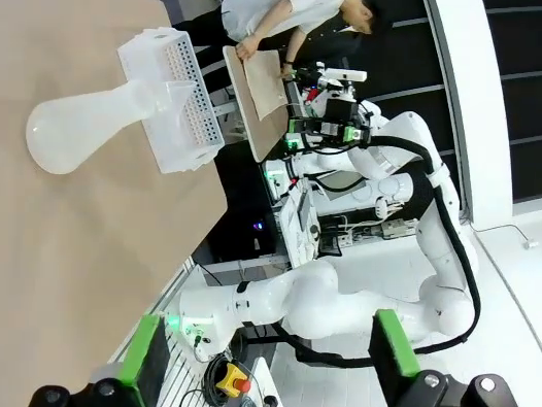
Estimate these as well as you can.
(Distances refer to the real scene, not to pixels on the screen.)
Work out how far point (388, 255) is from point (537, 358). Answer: about 2.40 m
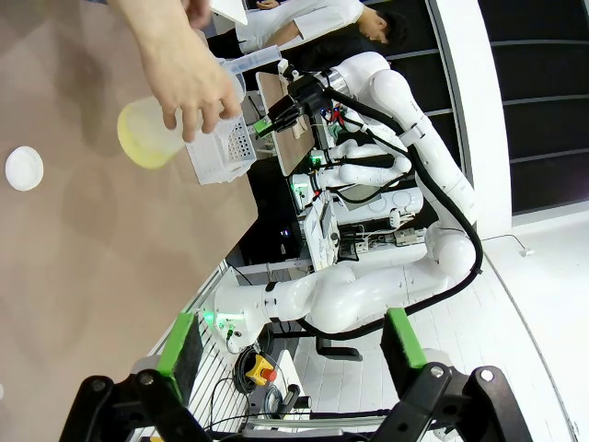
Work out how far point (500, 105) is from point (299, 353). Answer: about 4.27 m
